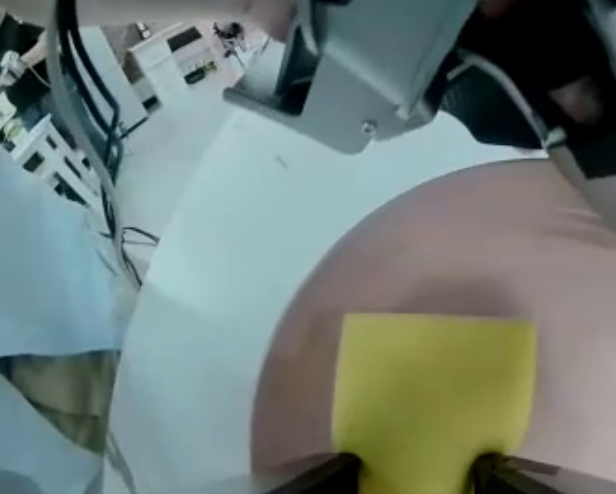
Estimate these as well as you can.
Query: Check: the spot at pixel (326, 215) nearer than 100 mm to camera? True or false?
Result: False.
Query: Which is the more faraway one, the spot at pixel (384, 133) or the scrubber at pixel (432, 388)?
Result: The spot at pixel (384, 133) is the farther one.
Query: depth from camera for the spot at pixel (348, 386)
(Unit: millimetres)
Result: Approximately 94 mm.
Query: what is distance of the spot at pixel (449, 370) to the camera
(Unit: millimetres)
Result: That's 82 mm.
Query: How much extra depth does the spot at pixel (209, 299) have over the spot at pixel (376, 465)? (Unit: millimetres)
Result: I'd say 140 mm.
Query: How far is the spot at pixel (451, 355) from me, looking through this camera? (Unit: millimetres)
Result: Looks like 84 mm.
